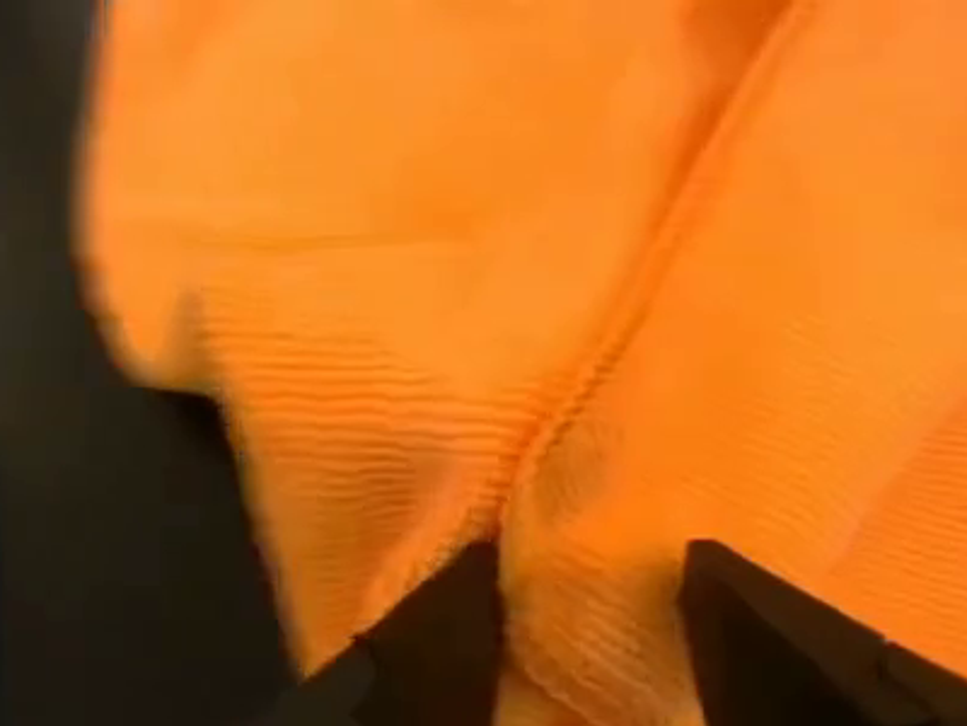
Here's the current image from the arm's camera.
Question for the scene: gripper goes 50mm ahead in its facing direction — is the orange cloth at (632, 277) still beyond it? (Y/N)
N
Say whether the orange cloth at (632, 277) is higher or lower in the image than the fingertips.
higher
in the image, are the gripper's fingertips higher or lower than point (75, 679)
higher
